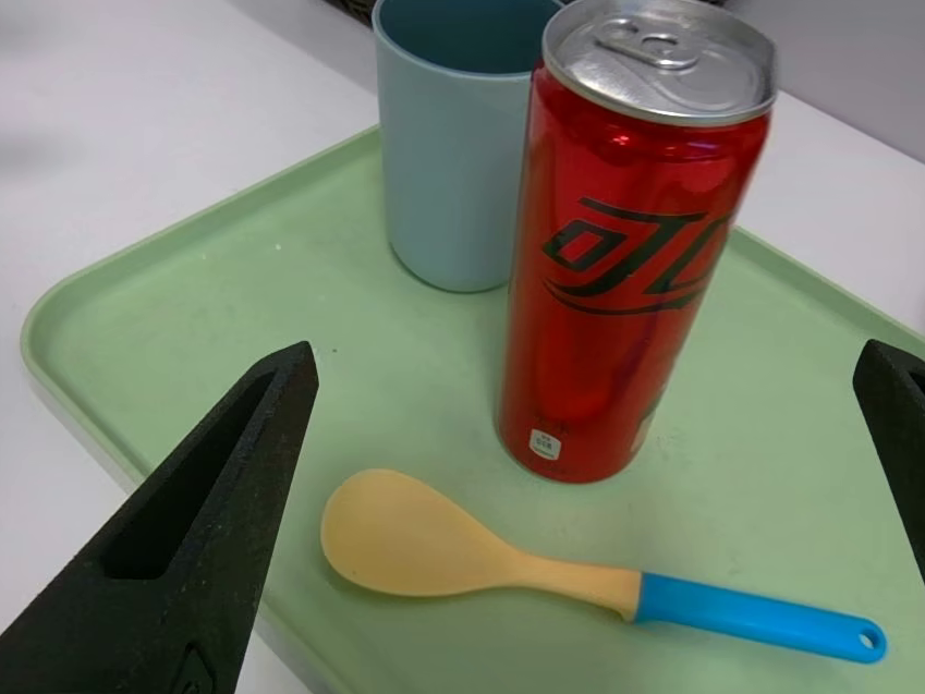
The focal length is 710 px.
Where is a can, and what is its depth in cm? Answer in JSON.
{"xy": [654, 88], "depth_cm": 14.8}
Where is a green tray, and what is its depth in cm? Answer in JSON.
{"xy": [503, 677], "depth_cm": 21.5}
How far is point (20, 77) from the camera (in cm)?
37.0
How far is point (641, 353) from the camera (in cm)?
19.7
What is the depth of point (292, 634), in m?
0.209
